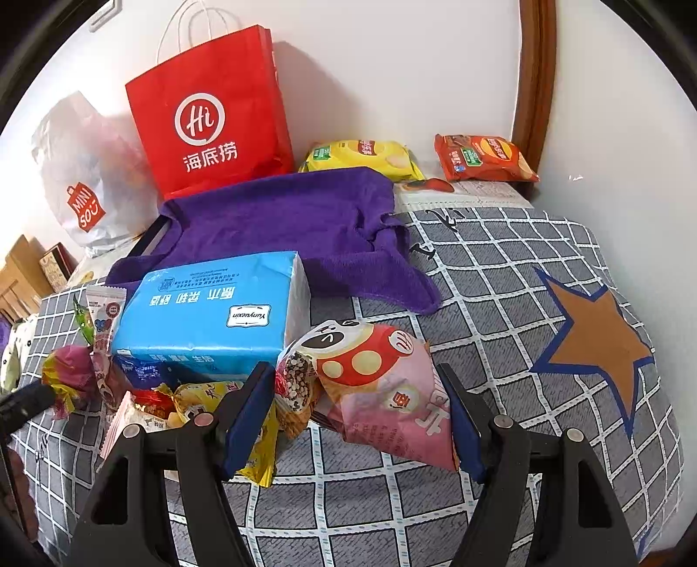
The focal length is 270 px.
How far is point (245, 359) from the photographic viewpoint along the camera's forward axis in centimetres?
14.4

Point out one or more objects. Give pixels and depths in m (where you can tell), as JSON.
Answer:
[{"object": "blue tissue pack", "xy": [209, 314], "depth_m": 0.153}, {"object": "orange chip bag", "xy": [484, 159], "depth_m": 0.384}, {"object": "red paper bag", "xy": [209, 118], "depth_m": 0.277}, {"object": "pink panda-print packet", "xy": [384, 388], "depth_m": 0.089}, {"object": "white Miniso bag", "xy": [83, 175]}, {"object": "purple towel", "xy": [296, 227], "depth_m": 0.306}]

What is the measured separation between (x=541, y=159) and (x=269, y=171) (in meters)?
0.527

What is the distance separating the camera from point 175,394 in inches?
4.13

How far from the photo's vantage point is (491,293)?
0.222 metres

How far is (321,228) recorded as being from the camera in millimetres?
299

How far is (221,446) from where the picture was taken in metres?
0.065

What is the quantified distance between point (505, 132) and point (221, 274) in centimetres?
58.4

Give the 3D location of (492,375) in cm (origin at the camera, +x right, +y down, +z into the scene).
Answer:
(9.9, 5.6, 16.9)

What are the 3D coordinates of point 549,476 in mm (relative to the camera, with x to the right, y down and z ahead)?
(61, 56, 53)

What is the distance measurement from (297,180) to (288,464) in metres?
0.345

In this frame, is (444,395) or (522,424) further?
(522,424)

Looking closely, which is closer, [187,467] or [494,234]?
[187,467]

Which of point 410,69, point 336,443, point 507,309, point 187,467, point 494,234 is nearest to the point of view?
point 187,467

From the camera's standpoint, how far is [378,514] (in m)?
0.114

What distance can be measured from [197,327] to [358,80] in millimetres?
447

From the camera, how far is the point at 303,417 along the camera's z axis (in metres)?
0.094

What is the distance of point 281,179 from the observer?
351 mm
